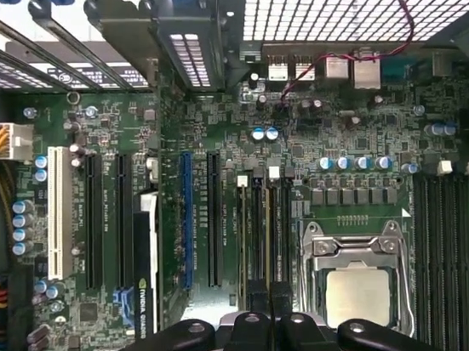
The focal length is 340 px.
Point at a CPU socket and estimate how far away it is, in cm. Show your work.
Pixel: (357, 284)
Opposite edges: (299, 280), (408, 278)
Size in the image = sqrt((408 - 299)**2 + (280 - 278)**2) = 109 px
Real size ~ 7.5 cm
Distance from the camera = focal length * real size / size in the image = 340 * 7.5 / 109 = 23.4 cm
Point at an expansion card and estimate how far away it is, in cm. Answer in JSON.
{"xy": [146, 255], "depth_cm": 16.2}
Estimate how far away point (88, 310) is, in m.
0.23
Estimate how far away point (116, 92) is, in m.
0.23
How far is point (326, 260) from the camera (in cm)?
22.8
